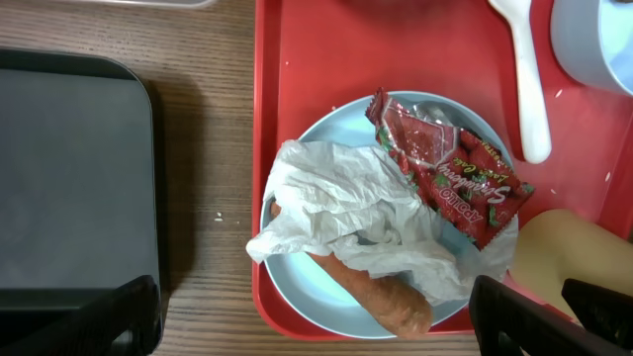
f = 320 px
**Question:** Is the red snack wrapper over 3.2 cm across? True or false?
**Answer:** true

**Question:** From the red snack wrapper, is the carrot down or up in the frame?
**Answer:** down

